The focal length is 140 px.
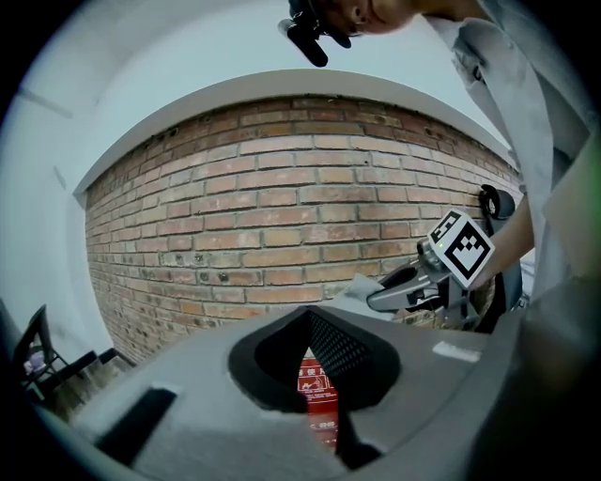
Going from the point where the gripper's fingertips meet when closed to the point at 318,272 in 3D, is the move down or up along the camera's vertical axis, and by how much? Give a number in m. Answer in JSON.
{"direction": "down", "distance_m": 0.049}

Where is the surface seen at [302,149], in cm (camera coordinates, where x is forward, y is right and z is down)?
(40.0, 0.0, -27.7)

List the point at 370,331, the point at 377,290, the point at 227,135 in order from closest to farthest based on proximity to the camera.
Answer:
1. the point at 370,331
2. the point at 377,290
3. the point at 227,135

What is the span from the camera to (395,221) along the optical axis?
410 millimetres

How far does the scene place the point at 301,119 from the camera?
0.392 metres

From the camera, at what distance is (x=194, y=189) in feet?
1.310

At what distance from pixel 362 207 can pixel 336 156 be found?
178mm

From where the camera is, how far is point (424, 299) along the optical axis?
160mm

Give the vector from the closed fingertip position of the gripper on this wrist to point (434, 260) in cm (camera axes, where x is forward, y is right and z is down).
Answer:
(5.4, 18.6, -2.0)

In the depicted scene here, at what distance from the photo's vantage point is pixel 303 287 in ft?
1.351

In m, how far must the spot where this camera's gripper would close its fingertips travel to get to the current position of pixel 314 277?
0.309

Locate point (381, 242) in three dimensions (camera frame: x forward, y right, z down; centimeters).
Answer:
(40.9, 24.6, 1.4)

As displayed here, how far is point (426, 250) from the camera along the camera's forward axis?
0.176 meters

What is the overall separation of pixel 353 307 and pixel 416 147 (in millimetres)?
604

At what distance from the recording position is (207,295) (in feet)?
1.350

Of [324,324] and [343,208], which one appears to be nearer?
[324,324]

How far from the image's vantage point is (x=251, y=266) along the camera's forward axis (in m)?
0.408

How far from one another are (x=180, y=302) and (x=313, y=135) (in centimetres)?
75.9

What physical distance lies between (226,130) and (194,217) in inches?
12.82

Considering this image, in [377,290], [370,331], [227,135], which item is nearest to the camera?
[370,331]

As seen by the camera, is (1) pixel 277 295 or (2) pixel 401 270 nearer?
(2) pixel 401 270

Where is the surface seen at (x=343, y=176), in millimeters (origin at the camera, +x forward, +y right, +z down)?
(402, 122, -190)

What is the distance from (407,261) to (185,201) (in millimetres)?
789

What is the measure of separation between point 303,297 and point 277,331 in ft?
1.203

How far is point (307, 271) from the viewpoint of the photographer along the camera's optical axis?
0.411 metres

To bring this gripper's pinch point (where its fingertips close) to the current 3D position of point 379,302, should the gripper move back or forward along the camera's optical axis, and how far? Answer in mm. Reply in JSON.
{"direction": "forward", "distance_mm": 89}

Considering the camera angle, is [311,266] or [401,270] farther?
[311,266]
